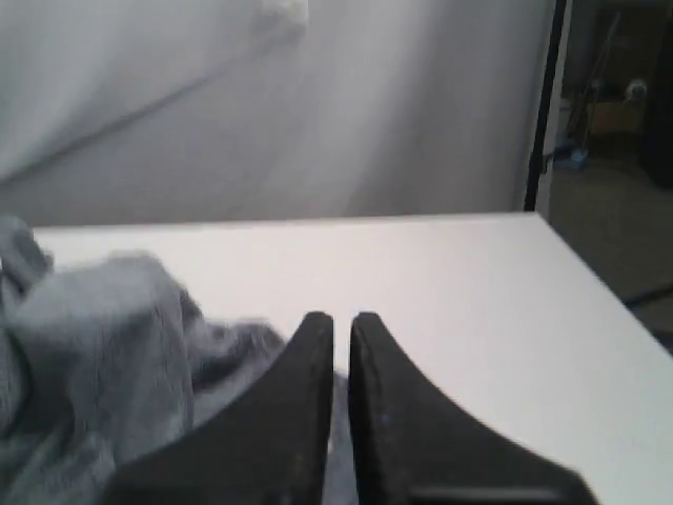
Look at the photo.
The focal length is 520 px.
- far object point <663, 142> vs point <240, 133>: Point <663, 142>
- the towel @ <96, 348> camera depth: 36 cm
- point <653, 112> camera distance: 307 cm
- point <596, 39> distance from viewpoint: 309 cm
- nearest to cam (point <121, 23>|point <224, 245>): Point <224, 245>
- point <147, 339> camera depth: 37 cm
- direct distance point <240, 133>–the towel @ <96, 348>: 79 cm
